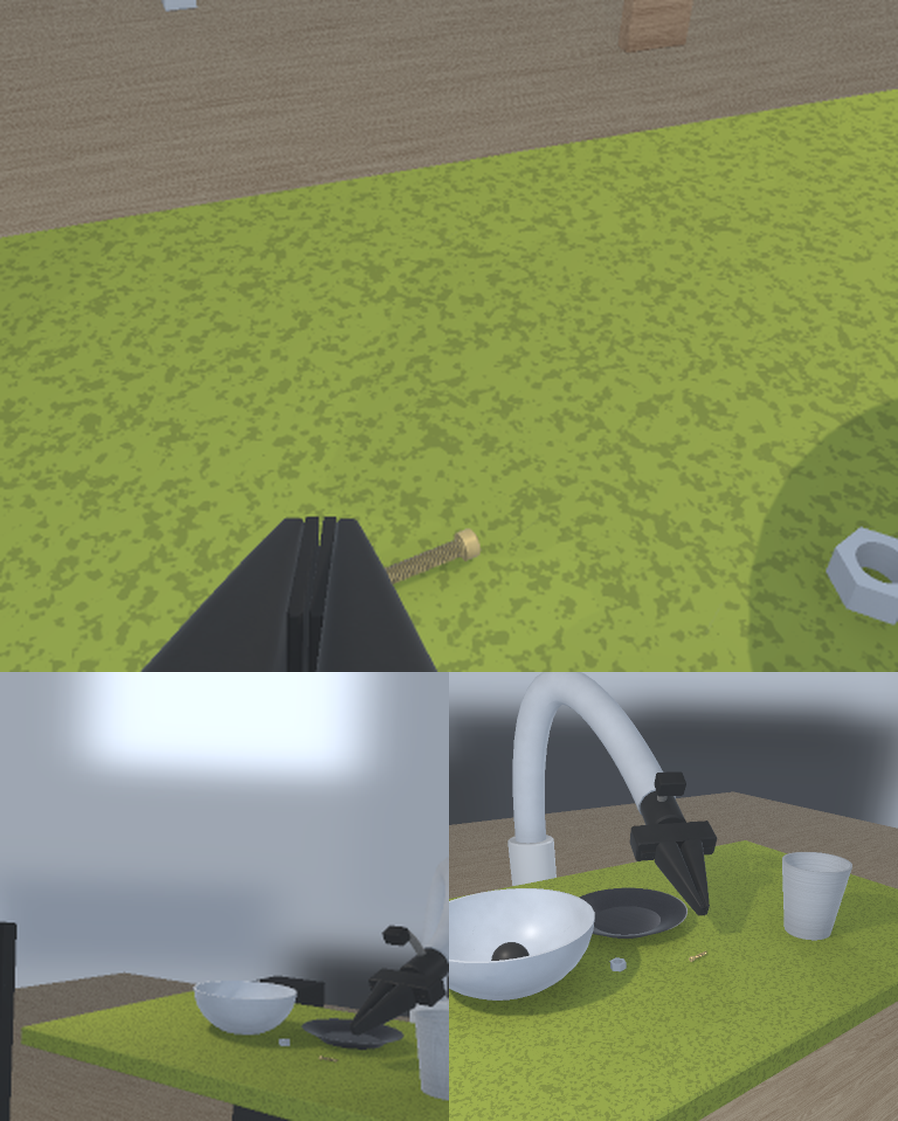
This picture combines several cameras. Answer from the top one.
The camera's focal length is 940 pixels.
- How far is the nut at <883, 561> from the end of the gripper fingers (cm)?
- 13.0 cm.
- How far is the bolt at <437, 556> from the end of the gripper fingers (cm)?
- 5.7 cm.
